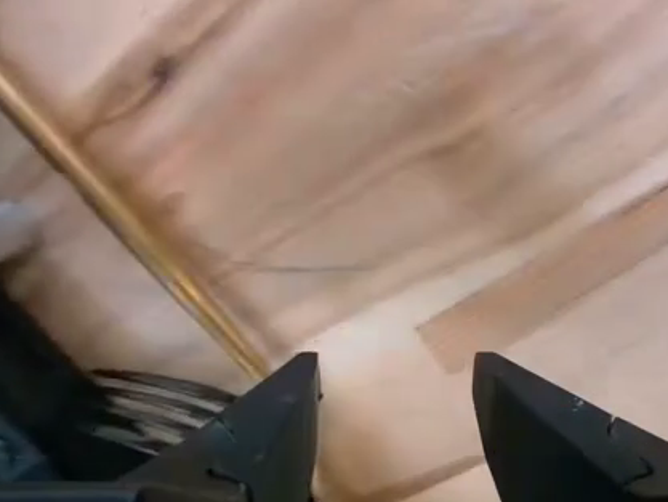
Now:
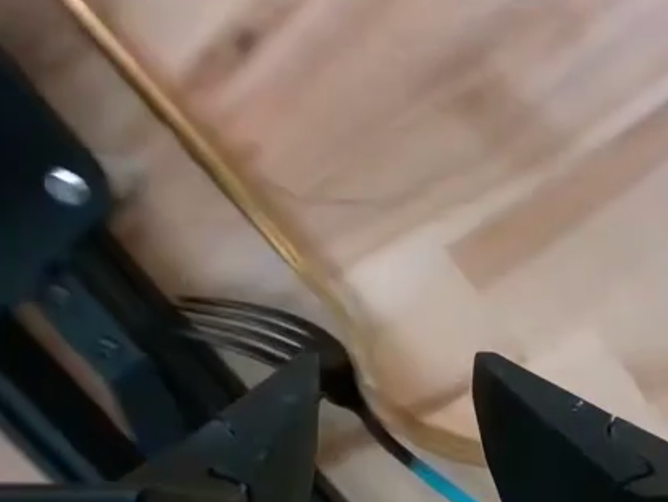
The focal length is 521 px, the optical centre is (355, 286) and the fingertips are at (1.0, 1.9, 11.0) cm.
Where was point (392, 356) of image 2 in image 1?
[350, 444]
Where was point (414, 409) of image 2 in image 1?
[376, 500]
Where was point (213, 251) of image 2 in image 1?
[130, 319]
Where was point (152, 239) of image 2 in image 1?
[59, 301]
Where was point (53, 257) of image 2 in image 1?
out of view
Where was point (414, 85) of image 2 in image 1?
[379, 133]
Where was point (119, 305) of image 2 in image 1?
[10, 393]
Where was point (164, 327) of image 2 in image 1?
[72, 419]
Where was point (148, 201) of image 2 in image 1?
[50, 257]
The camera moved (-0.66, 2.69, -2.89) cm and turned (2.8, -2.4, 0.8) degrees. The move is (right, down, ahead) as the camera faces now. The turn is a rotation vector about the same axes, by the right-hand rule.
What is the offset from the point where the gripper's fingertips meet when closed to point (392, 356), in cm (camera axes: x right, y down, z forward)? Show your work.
Same point in image 1: (350, 444)
Lens distortion: small
Corrected for the turn = (350, 444) rotated by (-2.8, 2.4, -0.8) degrees = (374, 472)
Parallax in y = 472 - 356 = 116 px
Pixels from centre = 472 - 286 = 186 px
Depth = (focal length * move down - pixels from centre * move ahead) / parallax = (521 * 2.69 - 186 * (-2.89)) / 116 = (1401.49 - (-537.54)) / 116 = 1939.03 / 116 = 16.7 cm
Right of the camera = (x - centre x) * depth / focal length = (392 - 355) * 16.7 / 521 = 1.2 cm
Down from the camera = (y - centre y) * depth / focal length = (356 - 286) * 16.7 / 521 = 2.2 cm
Offset = (right, down, depth) - fingertips = (1.2, 2.2, 16.7) - (1.0, 1.9, 11.0) = (0.2, 0.3, 5.7) cm
Is that point where the fingertips would close? no
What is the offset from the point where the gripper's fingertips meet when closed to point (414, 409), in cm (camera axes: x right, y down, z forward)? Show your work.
Same point in image 1: (376, 500)
Lens distortion: small
Corrected for the turn = (376, 500) rotated by (-2.8, 2.4, -0.8) degrees = (402, 531)
Parallax in y = 531 - 409 = 122 px
Pixels from centre = 531 - 286 = 245 px
Depth = (focal length * move down - pixels from centre * move ahead) / parallax = (521 * 2.69 - 245 * (-2.89)) / 122 = (1401.49 - (-708.05)) / 122 = 2109.54 / 122 = 17.3 cm
Right of the camera = (x - centre x) * depth / focal length = (414 - 355) * 17.3 / 521 = 2.0 cm
Down from the camera = (y - centre y) * depth / focal length = (409 - 286) * 17.3 / 521 = 4.1 cm
Offset = (right, down, depth) - fingertips = (2.0, 4.1, 17.3) - (1.0, 1.9, 11.0) = (1.0, 2.2, 6.3) cm
Is that point where the fingertips would close? no
